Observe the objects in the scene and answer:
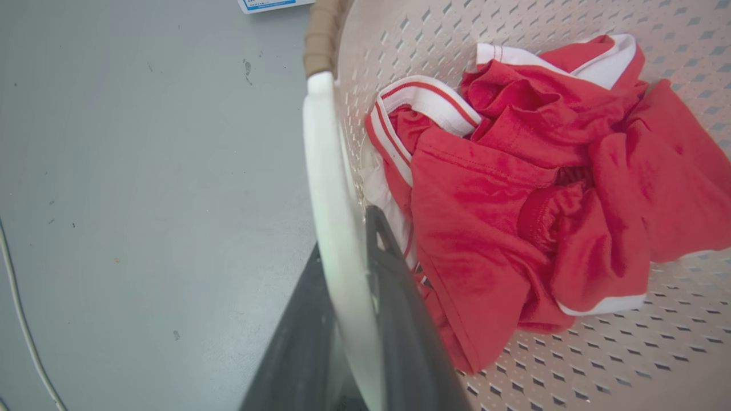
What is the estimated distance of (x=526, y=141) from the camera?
20.8 cm

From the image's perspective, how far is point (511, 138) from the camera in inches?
8.12
